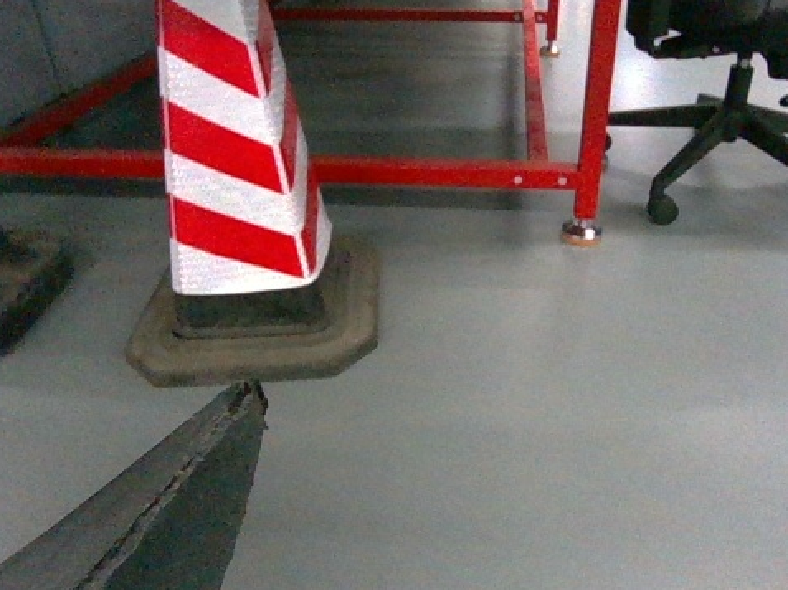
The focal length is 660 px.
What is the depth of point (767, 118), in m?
1.48
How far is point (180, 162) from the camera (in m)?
0.87
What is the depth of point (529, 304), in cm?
110.4
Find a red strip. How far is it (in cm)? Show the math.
Position in the image: (197, 137)
Opposite edges: (167, 124), (278, 174)
Size in pixels = sqrt((278 - 167)^2 + (174 - 124)^2) = 122 px
Real size ≈ 15.2 cm
Depth = focal length * real size / size in pixels = 660 * 15.2 / 122 = 82.2 cm
